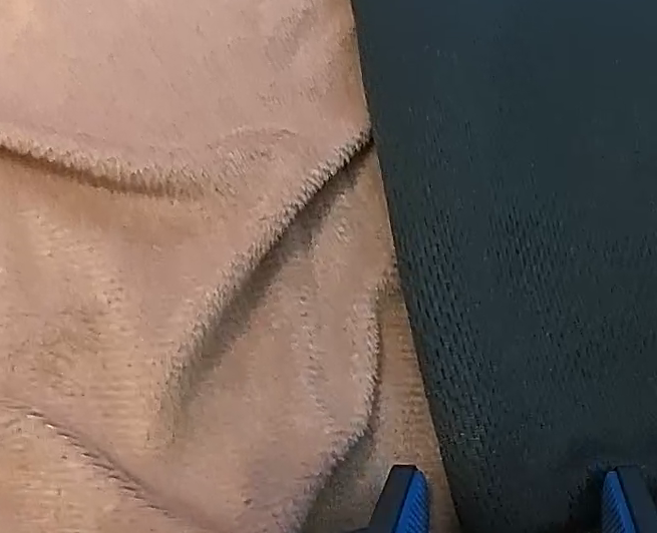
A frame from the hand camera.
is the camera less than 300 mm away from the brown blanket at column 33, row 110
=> Yes.
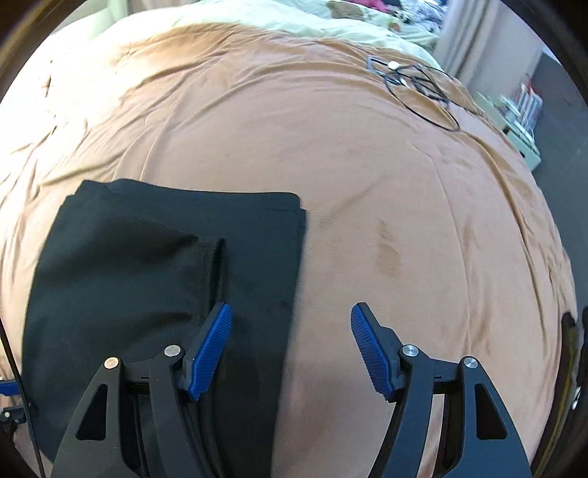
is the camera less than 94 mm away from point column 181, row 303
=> No.
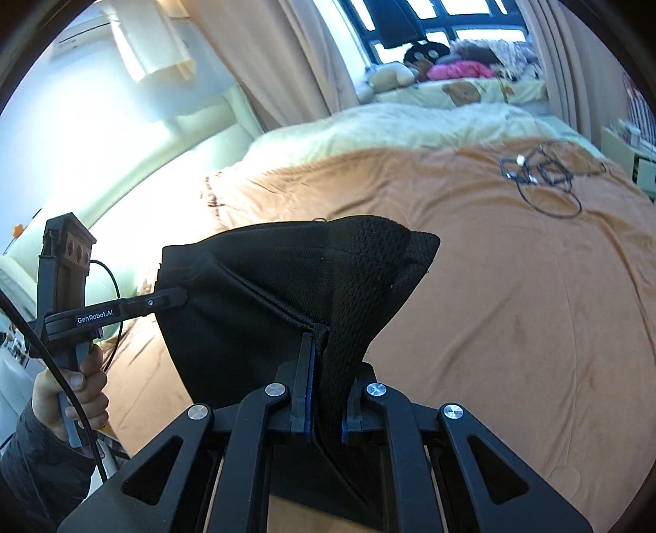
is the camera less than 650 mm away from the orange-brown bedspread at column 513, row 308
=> Yes.
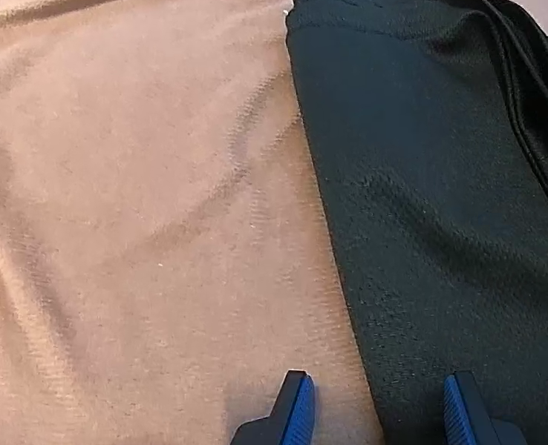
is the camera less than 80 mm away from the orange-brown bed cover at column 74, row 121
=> No.
